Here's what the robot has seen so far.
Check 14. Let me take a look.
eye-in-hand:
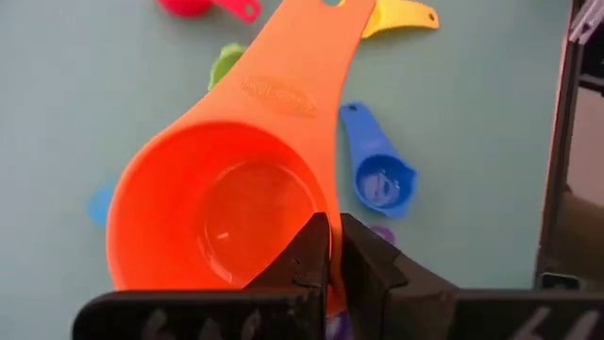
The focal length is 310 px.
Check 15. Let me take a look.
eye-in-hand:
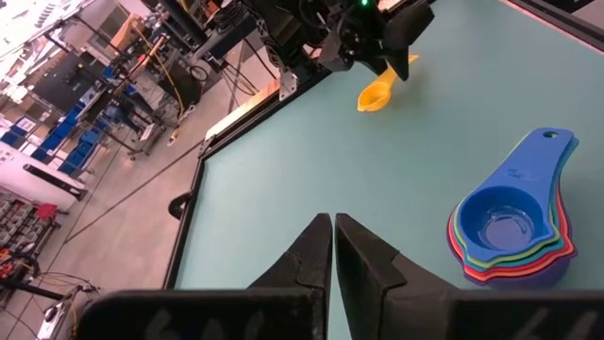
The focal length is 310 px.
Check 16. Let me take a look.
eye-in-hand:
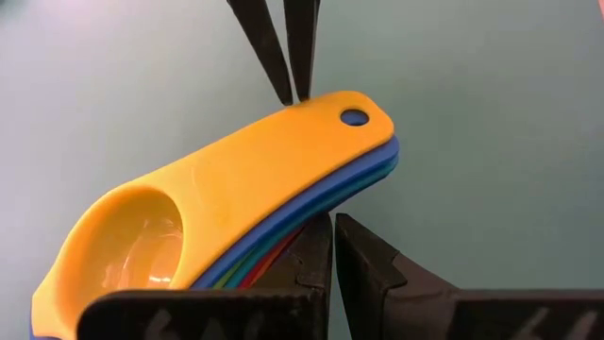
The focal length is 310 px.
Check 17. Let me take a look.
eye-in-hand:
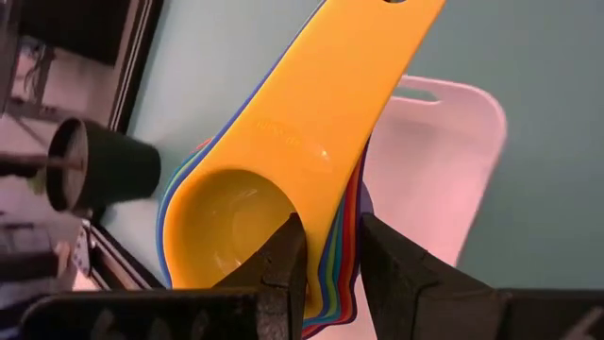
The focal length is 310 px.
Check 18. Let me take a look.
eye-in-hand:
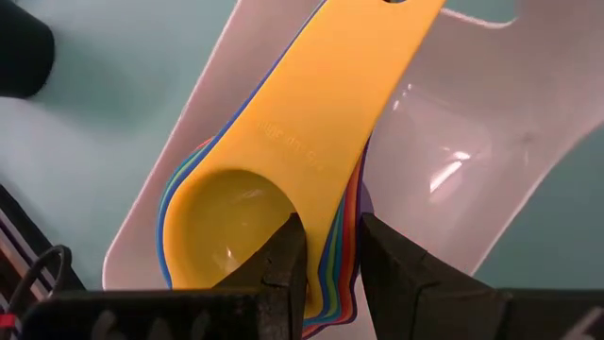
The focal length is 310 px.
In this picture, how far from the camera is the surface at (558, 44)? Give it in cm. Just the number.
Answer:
16.3
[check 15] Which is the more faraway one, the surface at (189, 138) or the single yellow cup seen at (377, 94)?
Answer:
surface at (189, 138)
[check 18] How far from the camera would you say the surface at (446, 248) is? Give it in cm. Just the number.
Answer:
17.3
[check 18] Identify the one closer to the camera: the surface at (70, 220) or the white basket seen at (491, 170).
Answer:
white basket seen at (491, 170)
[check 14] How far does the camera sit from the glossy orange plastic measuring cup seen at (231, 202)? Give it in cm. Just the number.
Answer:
13.2
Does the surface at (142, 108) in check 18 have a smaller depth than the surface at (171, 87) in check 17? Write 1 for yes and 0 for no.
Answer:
1
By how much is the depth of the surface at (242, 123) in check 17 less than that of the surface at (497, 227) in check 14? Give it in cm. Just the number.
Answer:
22.1
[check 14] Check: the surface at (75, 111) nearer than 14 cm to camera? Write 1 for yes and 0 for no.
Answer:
0
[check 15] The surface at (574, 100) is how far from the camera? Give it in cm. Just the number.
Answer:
31.9
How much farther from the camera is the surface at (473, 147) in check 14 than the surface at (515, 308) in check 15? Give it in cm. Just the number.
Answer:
29.8
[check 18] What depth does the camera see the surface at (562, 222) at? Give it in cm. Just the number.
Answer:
15.7
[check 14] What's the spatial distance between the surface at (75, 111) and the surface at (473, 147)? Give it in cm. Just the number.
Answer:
43.4
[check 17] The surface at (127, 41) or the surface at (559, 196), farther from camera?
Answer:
surface at (127, 41)
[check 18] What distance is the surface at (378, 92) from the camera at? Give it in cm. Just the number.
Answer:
8.6
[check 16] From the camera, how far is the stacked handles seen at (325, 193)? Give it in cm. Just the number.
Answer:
9.2
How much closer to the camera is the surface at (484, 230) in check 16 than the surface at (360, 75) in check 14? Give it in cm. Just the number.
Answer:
21.9
